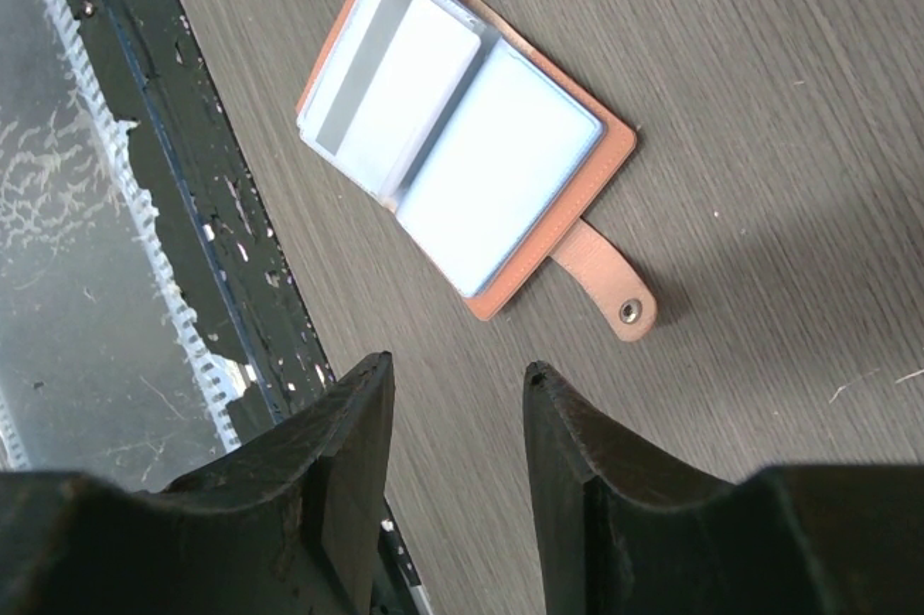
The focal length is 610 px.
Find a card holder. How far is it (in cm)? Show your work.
Position in the image: (490, 249)
Edge pixels: (420, 245), (567, 75)
Span in the image = √((567 − 420)² + (245 − 75)²) = 225 px
True span ≈ 10.0 cm
Distance = focal length × true span ÷ span in the image = 610 × 10.0 ÷ 225 = 27.1 cm
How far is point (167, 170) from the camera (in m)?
0.398
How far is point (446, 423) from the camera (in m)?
0.317
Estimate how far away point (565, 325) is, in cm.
27.1
